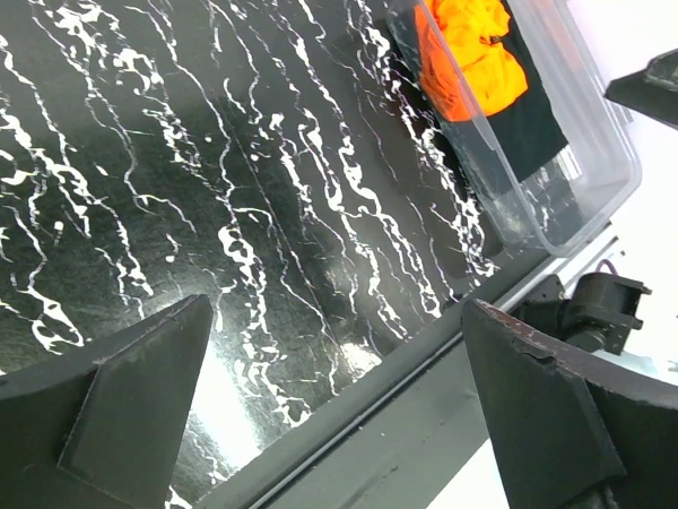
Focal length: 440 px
> Give the depth of the surface at (144, 292) relative to the camera.
about 38.0 centimeters
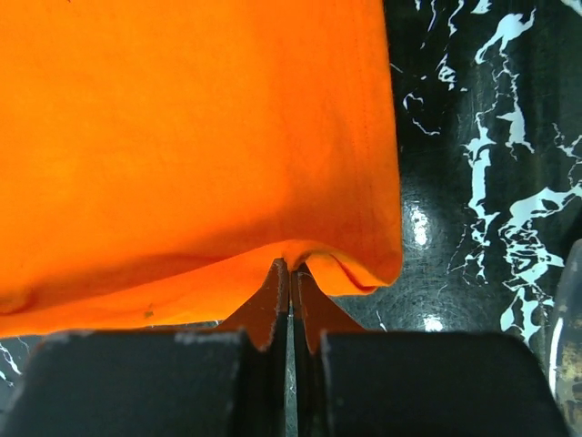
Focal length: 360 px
> Give the depth of the surface at (69, 208) relative to the camera.
about 23.4 centimeters
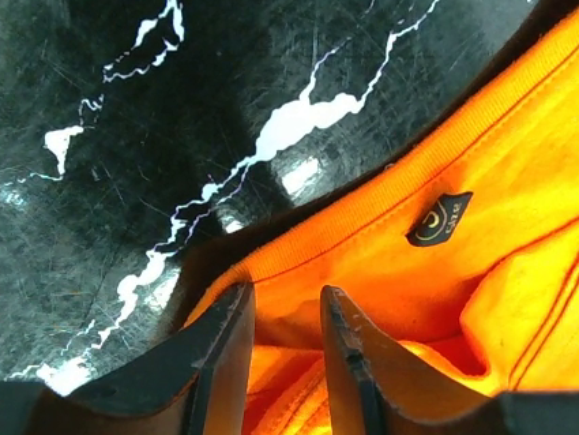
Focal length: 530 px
> Give the depth of the surface at (564, 337) relative to the camera.
about 21.0 centimeters
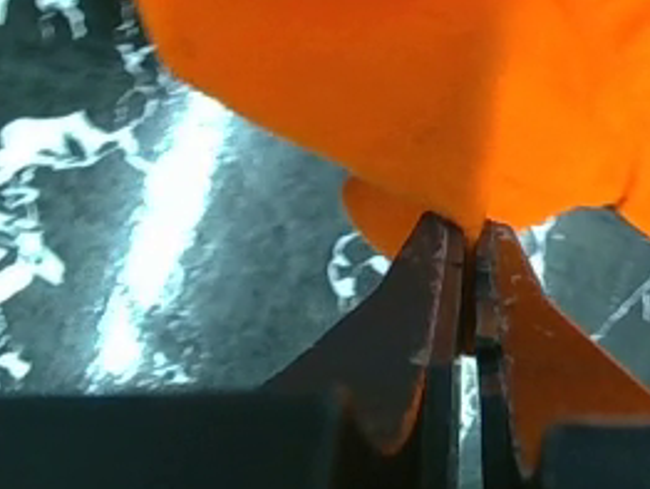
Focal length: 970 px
> Give the depth of the surface at (140, 229) relative to the camera.
about 25.6 centimeters
